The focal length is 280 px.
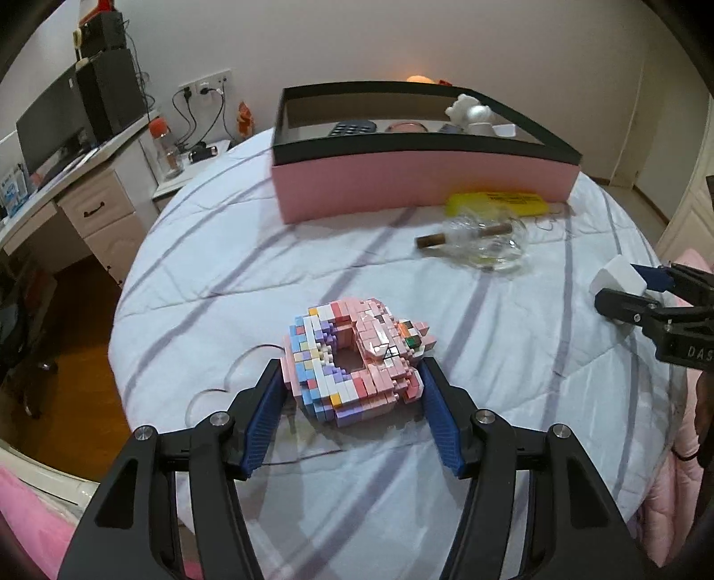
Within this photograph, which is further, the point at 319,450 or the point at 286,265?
the point at 286,265

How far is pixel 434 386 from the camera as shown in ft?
0.295

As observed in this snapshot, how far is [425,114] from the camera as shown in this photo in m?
0.320

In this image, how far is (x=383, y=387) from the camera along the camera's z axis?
0.091 metres

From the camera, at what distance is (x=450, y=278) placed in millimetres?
145

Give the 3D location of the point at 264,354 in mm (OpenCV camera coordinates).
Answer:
(-40, 28, 120)

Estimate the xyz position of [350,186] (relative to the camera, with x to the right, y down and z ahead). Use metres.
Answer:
(0.000, -0.069, 0.170)

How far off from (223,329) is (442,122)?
0.375 m

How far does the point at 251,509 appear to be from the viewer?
0.077 meters

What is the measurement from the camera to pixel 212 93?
32.63 inches

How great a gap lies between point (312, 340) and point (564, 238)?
20.6 cm

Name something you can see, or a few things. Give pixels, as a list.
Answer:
- monitor (72, 120)

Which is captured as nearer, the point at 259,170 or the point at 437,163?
the point at 437,163

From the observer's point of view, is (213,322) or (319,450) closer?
(319,450)

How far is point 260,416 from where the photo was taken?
7.9 cm

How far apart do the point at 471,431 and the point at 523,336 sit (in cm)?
7.6

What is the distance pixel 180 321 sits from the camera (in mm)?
133
